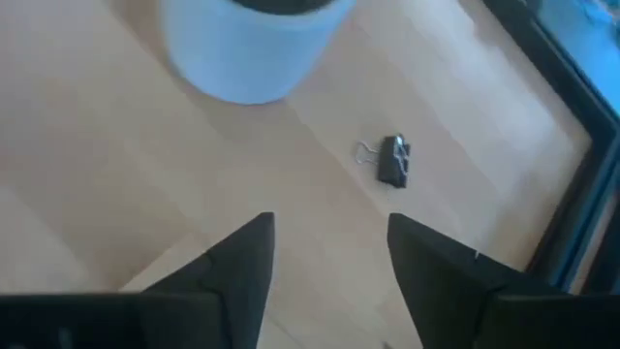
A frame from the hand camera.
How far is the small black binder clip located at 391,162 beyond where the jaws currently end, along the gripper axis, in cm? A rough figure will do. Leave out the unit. 11
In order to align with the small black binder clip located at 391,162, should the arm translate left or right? right
